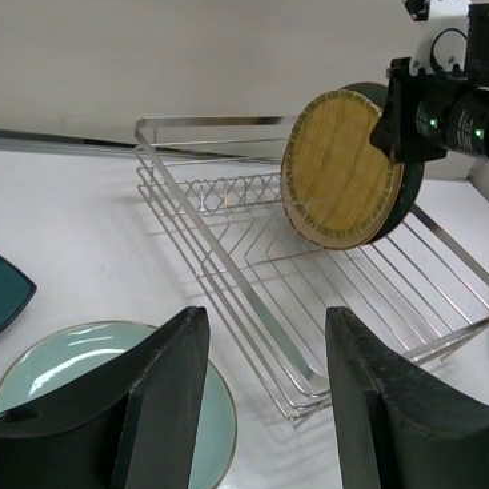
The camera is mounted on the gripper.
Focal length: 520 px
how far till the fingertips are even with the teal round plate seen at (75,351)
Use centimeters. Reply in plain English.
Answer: The forward distance from the fingertips along the gripper's axis to the teal round plate seen at (75,351) is 15.3 cm.
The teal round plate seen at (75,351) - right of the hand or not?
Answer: nope
